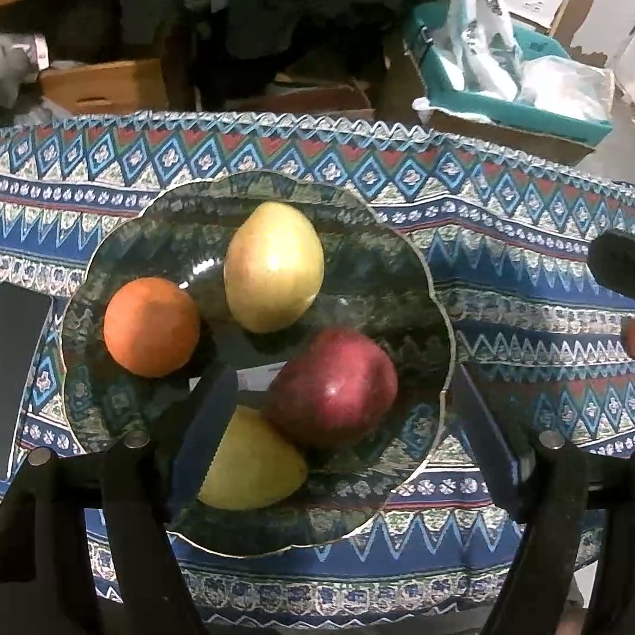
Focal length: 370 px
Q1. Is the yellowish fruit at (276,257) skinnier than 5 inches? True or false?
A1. true

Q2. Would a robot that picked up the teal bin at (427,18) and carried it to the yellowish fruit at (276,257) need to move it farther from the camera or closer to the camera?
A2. closer

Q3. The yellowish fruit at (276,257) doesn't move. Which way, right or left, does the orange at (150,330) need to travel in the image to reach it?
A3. right

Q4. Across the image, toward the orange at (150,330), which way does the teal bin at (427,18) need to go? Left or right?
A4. left

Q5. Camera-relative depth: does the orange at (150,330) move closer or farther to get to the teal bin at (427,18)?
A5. farther

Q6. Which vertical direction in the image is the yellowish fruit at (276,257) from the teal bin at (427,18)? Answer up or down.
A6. down

